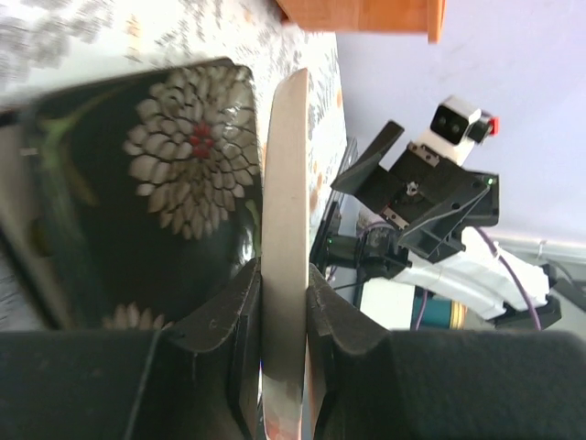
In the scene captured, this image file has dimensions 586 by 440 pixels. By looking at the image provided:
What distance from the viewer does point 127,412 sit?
0.029 m

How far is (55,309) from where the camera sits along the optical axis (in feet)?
0.543

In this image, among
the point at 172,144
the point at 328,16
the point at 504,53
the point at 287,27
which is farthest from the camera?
the point at 504,53

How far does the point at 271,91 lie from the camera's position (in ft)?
1.304

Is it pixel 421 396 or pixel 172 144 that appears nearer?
pixel 421 396

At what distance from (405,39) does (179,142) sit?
1.766 ft

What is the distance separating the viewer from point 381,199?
431 millimetres

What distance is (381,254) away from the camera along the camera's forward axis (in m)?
0.606

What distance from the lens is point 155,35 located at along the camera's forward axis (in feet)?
0.754

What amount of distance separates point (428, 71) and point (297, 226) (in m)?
0.646

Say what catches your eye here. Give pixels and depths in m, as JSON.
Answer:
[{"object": "dark floral plate", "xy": [157, 183], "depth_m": 0.221}]

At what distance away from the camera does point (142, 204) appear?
0.210 meters

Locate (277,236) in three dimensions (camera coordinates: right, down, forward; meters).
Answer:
(-0.003, 0.004, 0.119)

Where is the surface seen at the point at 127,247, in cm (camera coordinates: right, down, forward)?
(-8.9, 1.3, 20.2)

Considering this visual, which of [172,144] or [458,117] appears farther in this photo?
[458,117]

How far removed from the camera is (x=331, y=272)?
27.59 inches

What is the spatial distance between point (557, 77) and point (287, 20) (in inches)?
18.94

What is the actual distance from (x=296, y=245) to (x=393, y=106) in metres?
0.684
